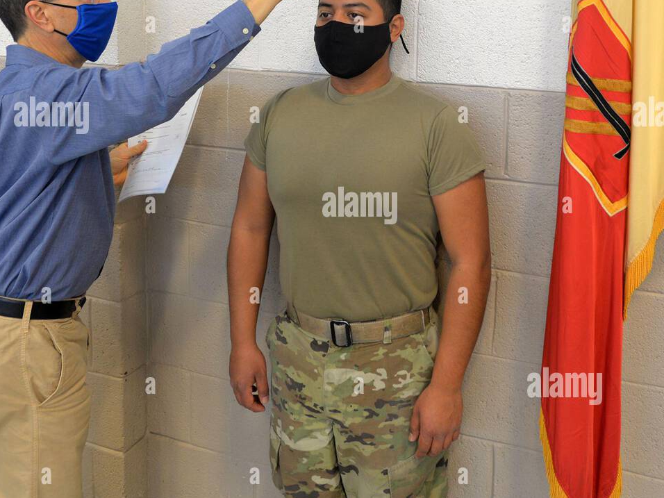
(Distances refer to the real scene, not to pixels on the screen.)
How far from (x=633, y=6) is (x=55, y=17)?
1260 mm

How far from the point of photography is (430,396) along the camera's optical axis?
1918 millimetres

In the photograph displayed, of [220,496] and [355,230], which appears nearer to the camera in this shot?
[355,230]

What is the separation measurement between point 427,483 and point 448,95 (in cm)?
96

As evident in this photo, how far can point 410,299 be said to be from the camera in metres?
1.95

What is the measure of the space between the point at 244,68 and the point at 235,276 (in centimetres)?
59

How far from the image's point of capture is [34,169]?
180 centimetres

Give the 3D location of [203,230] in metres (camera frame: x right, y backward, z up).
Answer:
(-0.37, -2.41, 0.05)

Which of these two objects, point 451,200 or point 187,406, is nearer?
point 451,200

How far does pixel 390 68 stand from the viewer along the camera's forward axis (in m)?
2.07

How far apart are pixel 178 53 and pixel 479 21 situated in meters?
0.73

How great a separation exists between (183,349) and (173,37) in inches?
36.2

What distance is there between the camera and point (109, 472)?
8.43ft

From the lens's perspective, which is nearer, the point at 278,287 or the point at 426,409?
the point at 426,409

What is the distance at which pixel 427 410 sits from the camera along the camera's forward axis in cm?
191

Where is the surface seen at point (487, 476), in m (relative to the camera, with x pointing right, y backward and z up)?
(0.41, -2.17, -0.60)

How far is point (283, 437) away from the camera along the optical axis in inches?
81.0

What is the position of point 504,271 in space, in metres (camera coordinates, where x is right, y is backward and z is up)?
(0.43, -2.06, -0.06)

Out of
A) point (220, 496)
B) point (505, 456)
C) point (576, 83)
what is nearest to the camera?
point (576, 83)

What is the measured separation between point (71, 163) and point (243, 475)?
113cm

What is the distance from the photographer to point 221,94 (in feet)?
7.61

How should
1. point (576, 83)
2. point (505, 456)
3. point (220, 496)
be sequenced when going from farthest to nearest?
point (220, 496) > point (505, 456) > point (576, 83)

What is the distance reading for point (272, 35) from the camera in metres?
2.22
